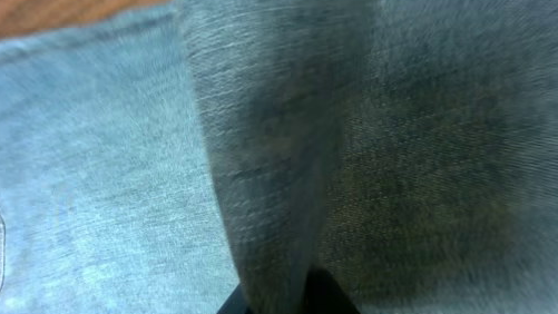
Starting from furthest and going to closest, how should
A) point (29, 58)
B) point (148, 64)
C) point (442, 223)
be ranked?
point (29, 58) → point (148, 64) → point (442, 223)

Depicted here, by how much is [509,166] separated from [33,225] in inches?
10.11

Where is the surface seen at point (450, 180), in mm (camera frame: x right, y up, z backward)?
(72, -10, -149)

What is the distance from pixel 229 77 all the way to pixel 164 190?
73mm

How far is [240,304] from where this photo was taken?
7.1 centimetres

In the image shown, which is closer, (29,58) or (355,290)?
(355,290)

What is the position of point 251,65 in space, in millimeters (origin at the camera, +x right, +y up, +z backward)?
(-13, 42, -165)

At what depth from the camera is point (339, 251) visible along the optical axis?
0.170 m

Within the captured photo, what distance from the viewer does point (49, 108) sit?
0.678 feet

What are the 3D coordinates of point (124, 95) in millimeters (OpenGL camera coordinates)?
(-81, 33, -191)

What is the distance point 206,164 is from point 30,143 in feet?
0.368

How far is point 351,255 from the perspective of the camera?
0.168 metres

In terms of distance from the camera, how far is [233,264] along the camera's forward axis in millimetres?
192

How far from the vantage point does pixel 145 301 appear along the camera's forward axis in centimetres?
21.7

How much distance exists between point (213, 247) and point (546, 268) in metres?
0.152

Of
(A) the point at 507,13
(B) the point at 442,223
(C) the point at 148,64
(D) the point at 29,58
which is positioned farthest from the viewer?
(D) the point at 29,58

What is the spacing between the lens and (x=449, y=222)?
0.152 meters

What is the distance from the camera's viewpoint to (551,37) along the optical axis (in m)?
0.127

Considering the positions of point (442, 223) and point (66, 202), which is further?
point (66, 202)

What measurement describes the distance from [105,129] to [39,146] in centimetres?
4.6

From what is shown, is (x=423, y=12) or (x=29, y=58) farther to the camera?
(x=29, y=58)

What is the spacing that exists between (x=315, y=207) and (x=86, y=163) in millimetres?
135

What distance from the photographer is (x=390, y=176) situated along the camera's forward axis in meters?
0.157
